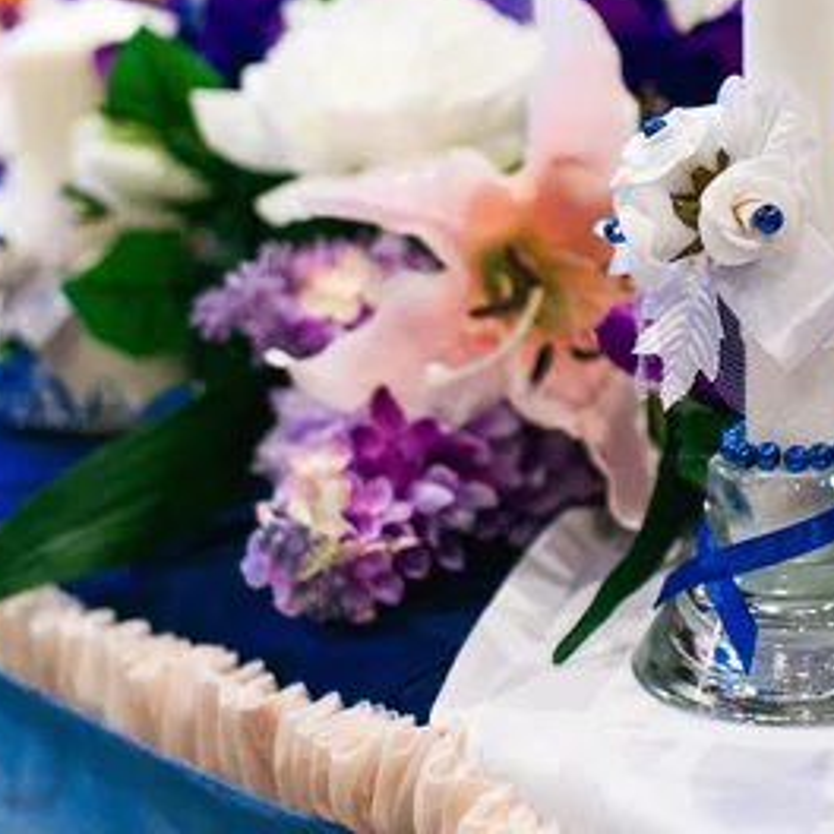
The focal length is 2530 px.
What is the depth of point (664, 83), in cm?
65.7
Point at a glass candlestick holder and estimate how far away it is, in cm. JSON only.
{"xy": [800, 601], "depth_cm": 56.1}
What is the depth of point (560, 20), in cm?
62.4
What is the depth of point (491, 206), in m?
0.647
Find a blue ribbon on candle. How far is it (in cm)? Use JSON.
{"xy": [759, 560], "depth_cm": 54.7}
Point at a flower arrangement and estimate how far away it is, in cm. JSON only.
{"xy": [342, 273], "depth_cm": 68.0}
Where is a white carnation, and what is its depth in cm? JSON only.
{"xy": [377, 83], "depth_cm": 67.5}
